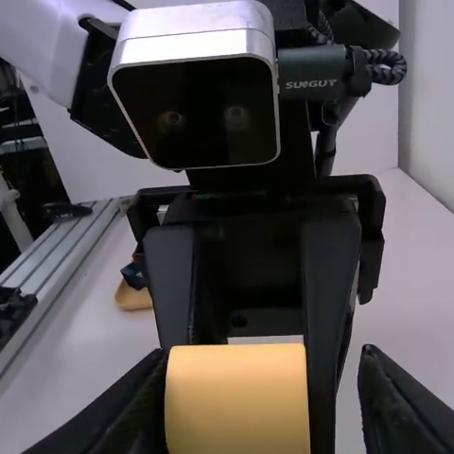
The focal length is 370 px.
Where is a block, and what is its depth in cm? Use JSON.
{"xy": [237, 402], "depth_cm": 7.8}
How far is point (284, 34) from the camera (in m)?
0.093
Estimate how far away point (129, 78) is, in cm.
8.7
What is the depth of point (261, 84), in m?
0.090
